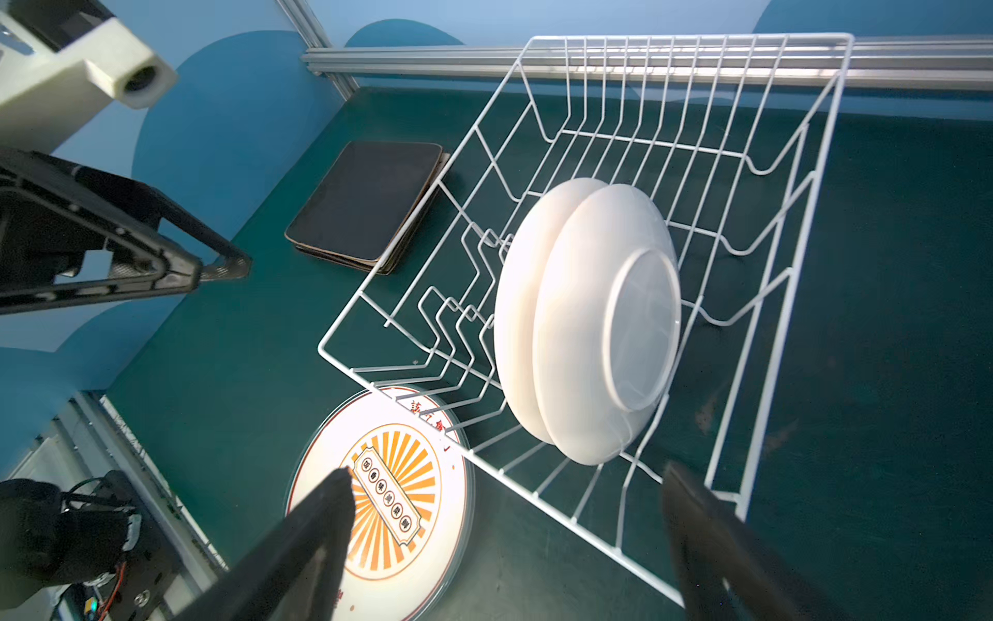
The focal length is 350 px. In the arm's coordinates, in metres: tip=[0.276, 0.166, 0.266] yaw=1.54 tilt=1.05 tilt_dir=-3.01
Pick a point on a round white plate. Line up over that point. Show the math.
Round white plate: at (411, 477)
Where the gripper would land: (577, 504)
Error right in the picture: about -0.159 m
Error up in the picture: about 0.024 m
Picture right, in the arm's axes = (cos(yaw), sin(yaw)) = (cos(1.54), sin(1.54)) = (0.031, 1.000)
Picture up, in the arm's axes = (-sin(yaw), cos(yaw)) = (-1.000, 0.031)
Move = error right * picture right + error up * picture up = -0.159 * (0.031, 1.000) + 0.024 * (-1.000, 0.031) = (-0.029, -0.158) m
Goal = tip + move = (0.276, 0.166) + (-0.029, -0.158) = (0.247, 0.008) m
Length of the move = sqrt((-0.029)^2 + (-0.158)^2) = 0.161 m
Lined up already (within 0.02 m)? 0.161 >= 0.02, so no
